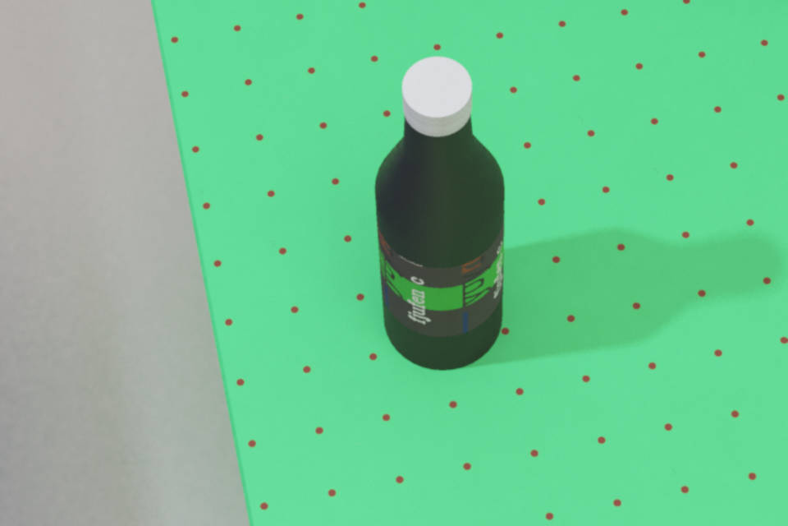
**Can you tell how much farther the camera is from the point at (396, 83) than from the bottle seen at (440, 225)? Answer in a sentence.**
From the camera, the point at (396, 83) is more distant than the bottle seen at (440, 225) by 21 cm.

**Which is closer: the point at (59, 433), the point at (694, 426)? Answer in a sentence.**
From the camera's viewpoint, the closer of the point at (59, 433) and the point at (694, 426) is the point at (694, 426).

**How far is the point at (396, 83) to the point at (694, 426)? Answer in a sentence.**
The estimated distance from the point at (694, 426) to the point at (396, 83) is 25 cm.

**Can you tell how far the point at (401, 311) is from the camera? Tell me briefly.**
The camera depth at the point at (401, 311) is 138 cm.

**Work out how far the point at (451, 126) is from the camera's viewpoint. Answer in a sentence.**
The distance from the camera to the point at (451, 126) is 124 cm.

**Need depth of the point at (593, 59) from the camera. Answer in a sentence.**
The camera sees the point at (593, 59) at a depth of 150 cm.

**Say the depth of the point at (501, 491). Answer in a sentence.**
The point at (501, 491) lies at roughly 140 cm from the camera.

